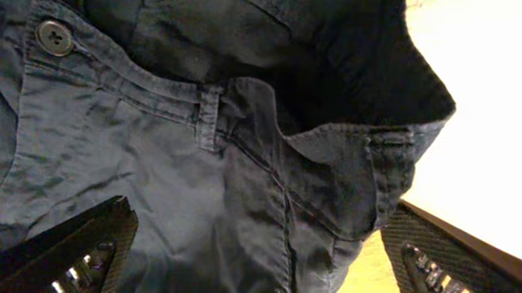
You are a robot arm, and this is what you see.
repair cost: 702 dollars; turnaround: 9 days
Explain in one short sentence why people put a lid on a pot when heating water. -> A lid traps heat and steam, so the water boils sooner.
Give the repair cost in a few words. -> 702 dollars
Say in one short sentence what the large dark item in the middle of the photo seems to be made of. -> It seems to be made of woven cotton-like fabric.
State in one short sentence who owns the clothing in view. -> I can't tell from the photo who owns the clothing.
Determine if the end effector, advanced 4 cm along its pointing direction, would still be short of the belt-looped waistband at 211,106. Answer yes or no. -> yes
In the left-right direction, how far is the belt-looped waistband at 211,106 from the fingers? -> left by 2.8 cm
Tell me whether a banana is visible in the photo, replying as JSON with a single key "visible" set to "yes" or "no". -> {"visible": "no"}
